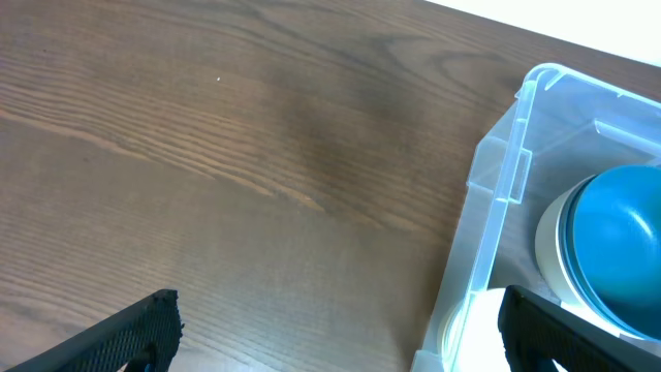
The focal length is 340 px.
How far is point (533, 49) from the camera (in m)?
0.492
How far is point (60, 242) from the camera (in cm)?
36.4
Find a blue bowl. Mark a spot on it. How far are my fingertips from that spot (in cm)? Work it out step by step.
Where the fingertips would meet: pixel (329, 305), depth: about 9.5 cm
Blue bowl: pixel (614, 215), depth: about 38.2 cm
Ahead = object depth - fingertip depth = 38.2 - 9.5 = 28.7 cm
Right of the fingertips: about 32.5 cm
Down from the fingertips: about -0.1 cm
Straight-line distance = sqrt(ahead^2 + right^2 + down^2) = sqrt(28.7^2 + 32.5^2 + (-0.1)^2) = 43.4 cm
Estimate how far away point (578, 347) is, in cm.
6.5
